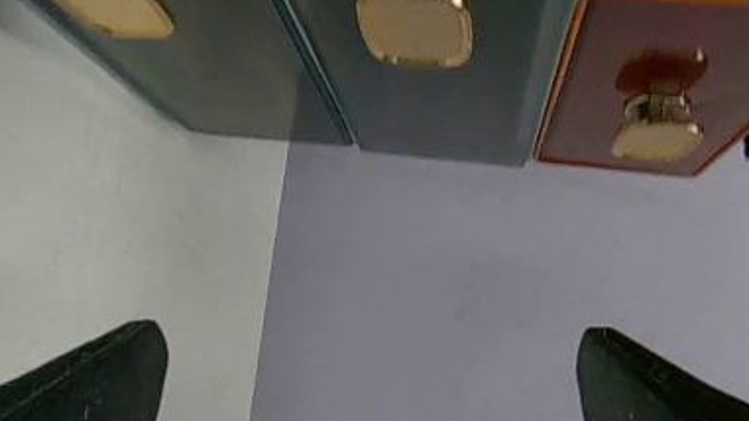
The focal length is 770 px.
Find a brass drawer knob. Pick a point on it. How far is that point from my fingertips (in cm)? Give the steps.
Where the fingertips would meet: at (370, 338), depth ≈ 14.9 cm
Brass drawer knob: at (657, 130), depth ≈ 25.9 cm
Ahead = object depth - fingertip depth = 25.9 - 14.9 = 11.0 cm
Right of the fingertips ≈ 9.3 cm
Down from the fingertips ≈ -5.7 cm
Straight-line distance = sqrt(ahead^2 + right^2 + down^2) = sqrt(11.0^2 + 9.3^2 + (-5.7)^2) = 15.5 cm
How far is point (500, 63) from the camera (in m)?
0.238
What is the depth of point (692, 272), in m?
0.597
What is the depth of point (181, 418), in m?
0.416
